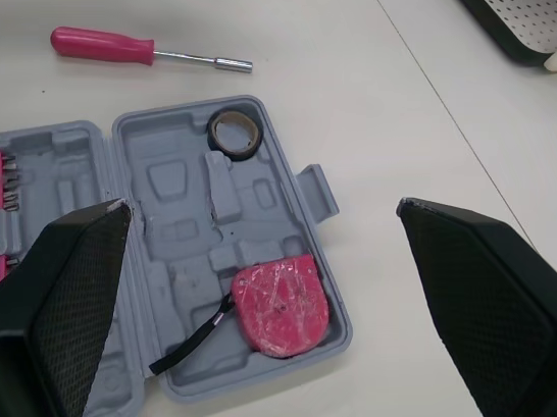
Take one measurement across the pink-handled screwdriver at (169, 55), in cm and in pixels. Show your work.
True size ≈ 16.7 cm
Opposite edges: (50, 39), (252, 66)
Apparent size = √((252 - 50)² + (66 - 39)²) = 204 px
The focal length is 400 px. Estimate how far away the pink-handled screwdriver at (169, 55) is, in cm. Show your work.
Distance from the camera = focal length · true size / apparent size = 400 · 16.7 / 204 = 32.7 cm
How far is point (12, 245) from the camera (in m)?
0.245
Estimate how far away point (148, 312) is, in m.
0.235
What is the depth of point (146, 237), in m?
0.262
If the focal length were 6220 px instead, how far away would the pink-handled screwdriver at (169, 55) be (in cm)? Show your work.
Distance from the camera = focal length · true size / apparent size = 6220 · 16.7 / 204 = 509.2 cm
